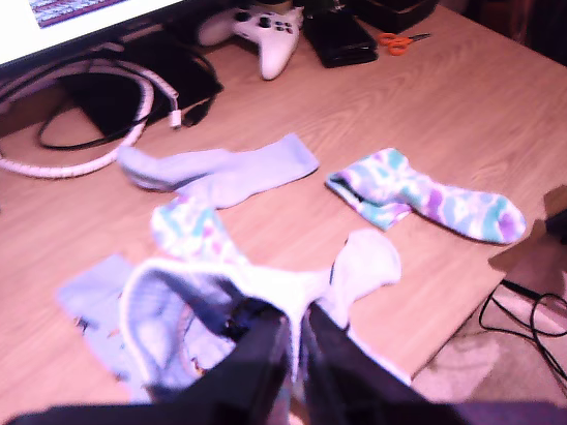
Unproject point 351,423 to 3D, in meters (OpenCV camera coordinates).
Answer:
(0.010, 0.032, 0.070)

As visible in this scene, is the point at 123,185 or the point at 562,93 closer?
the point at 123,185

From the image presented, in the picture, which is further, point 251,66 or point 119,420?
point 251,66

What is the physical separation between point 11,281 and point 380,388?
1.500 ft

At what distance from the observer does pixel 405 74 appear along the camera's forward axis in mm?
652

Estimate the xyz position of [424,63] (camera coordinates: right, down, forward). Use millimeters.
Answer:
(200, -211, 667)

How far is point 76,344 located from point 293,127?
0.343 meters

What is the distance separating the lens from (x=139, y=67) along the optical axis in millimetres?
614

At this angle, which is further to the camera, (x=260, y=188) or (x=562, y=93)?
(x=562, y=93)

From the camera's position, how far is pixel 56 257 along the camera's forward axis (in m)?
0.462

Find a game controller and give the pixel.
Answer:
(267,34)

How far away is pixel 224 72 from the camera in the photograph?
2.113 ft

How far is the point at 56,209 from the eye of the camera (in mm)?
498

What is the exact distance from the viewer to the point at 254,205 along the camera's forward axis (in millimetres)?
493

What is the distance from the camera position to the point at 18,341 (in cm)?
41.6

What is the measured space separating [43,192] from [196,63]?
0.265m

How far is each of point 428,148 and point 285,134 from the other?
176 mm

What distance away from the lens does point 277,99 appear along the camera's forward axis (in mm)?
616
